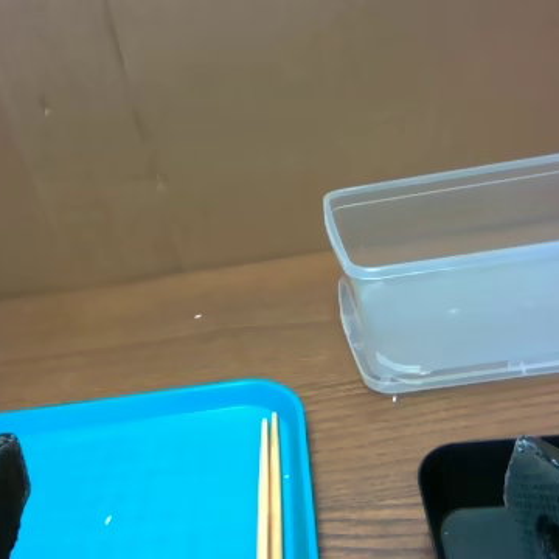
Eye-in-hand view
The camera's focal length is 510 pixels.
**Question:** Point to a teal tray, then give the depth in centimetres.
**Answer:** column 115, row 451, 36.8 cm

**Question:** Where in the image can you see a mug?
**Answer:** I can't find the mug in this picture.

